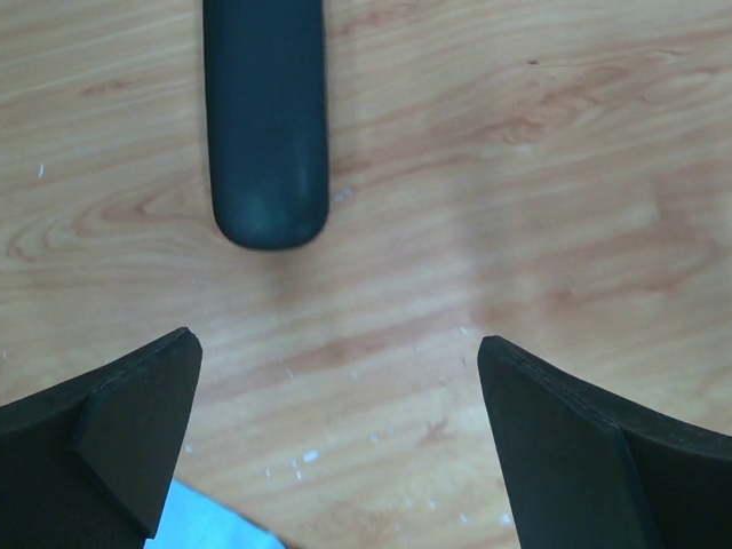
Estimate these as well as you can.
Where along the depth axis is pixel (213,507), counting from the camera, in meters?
0.280

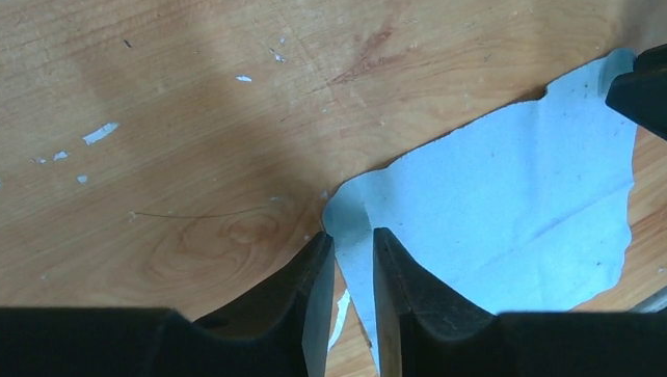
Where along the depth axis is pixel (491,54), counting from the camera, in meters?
0.145

